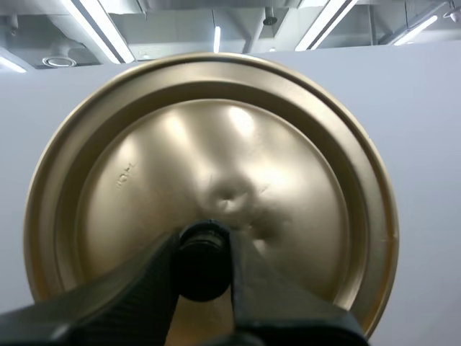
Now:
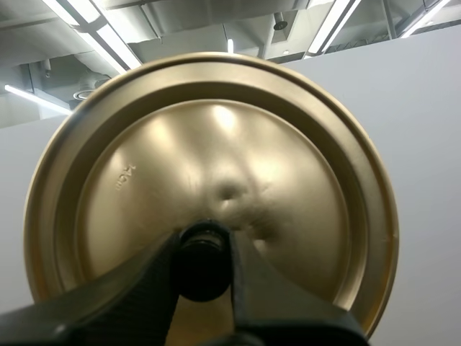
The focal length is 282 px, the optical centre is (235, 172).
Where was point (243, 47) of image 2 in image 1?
[230, 38]
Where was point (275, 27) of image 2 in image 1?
[264, 22]
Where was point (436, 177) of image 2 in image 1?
[408, 187]
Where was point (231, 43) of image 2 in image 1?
[218, 31]
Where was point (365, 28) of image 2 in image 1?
[350, 38]
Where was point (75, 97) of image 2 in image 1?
[45, 63]
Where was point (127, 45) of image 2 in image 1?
[109, 15]
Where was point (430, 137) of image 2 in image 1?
[408, 147]
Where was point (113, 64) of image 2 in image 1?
[91, 33]
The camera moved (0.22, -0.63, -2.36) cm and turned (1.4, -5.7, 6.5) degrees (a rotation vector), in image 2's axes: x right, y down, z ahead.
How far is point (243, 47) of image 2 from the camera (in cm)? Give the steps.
In image 1: (230, 38)
Lens distortion: small
Without the rotation = (230, 38) rotated by (-1.4, 5.7, -6.5) degrees = (243, 46)
Disparity in y = 46 - 47 = -1 px, too small to triangulate
Depth ≈ 317.9 cm
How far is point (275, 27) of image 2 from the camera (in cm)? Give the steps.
In image 1: (264, 22)
Lens distortion: small
Without the rotation = (264, 22) rotated by (-1.4, 5.7, -6.5) degrees = (275, 25)
Disparity in y = 25 - 27 = -2 px, too small to triangulate
Depth ≈ 274.2 cm
